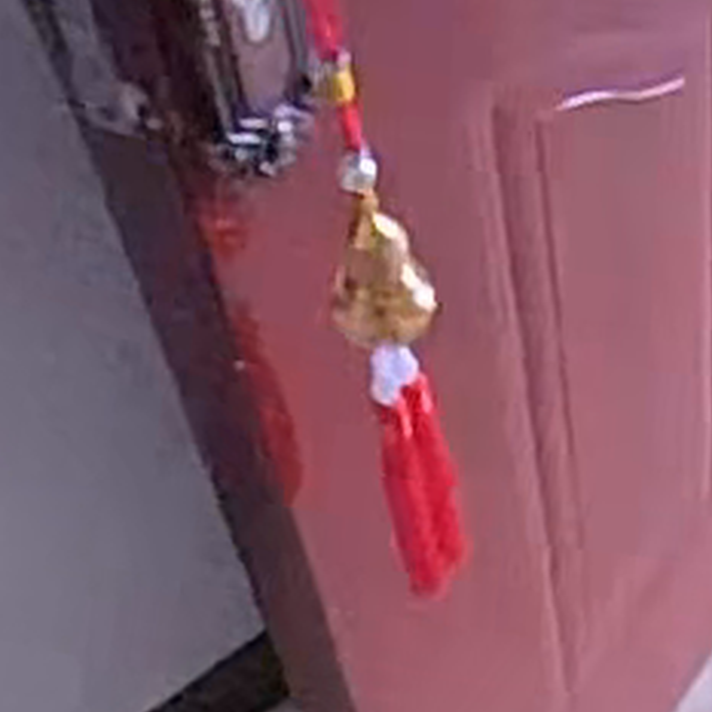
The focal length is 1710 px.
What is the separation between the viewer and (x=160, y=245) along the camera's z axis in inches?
23.19

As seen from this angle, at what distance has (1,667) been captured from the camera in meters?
1.17

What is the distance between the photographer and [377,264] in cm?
54.9

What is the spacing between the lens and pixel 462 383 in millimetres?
1170

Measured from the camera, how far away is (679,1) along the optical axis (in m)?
1.22
